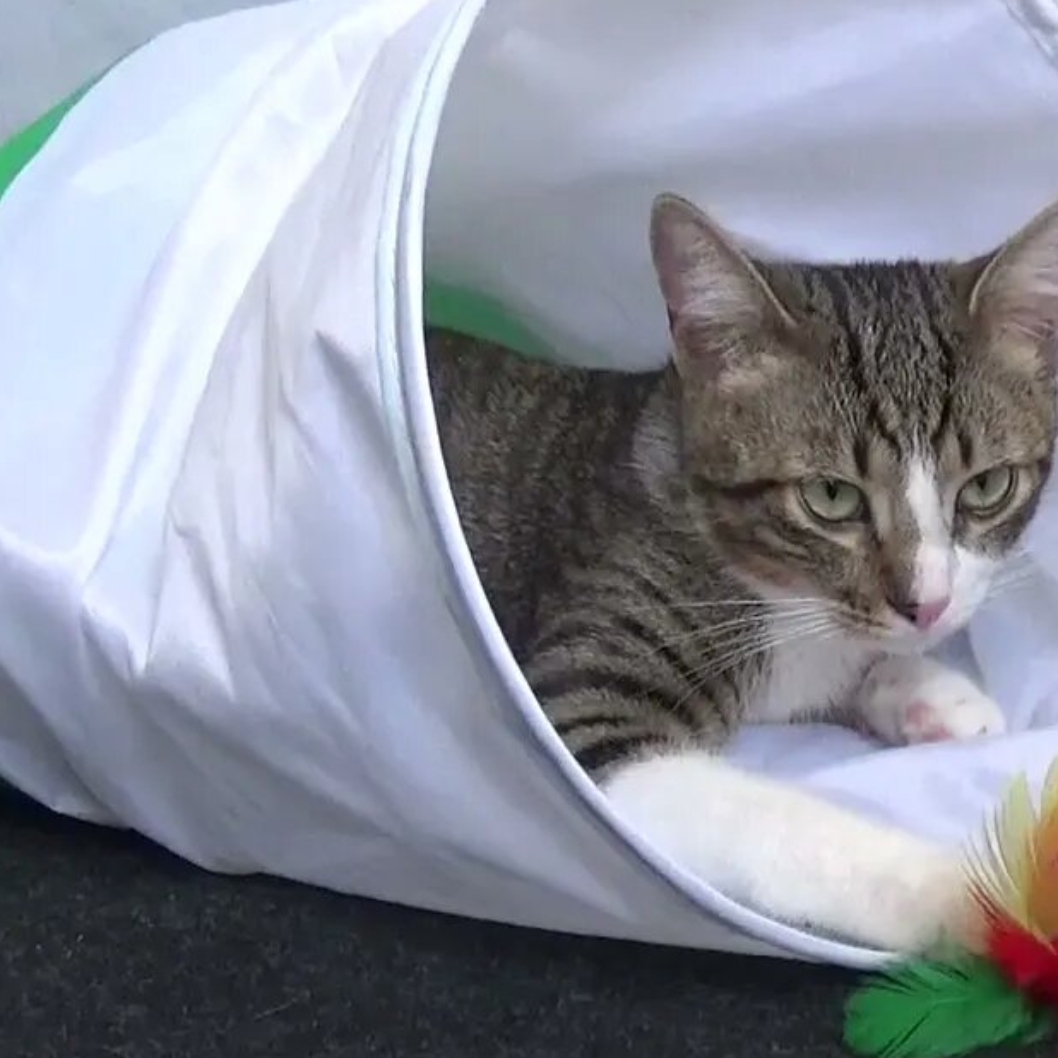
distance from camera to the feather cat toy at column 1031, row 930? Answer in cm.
around 71.7 cm

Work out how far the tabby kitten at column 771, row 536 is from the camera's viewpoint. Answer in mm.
around 805 mm

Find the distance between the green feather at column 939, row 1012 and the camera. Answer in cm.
around 72.1 cm

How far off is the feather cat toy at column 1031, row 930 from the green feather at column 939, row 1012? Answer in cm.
around 3.2 cm

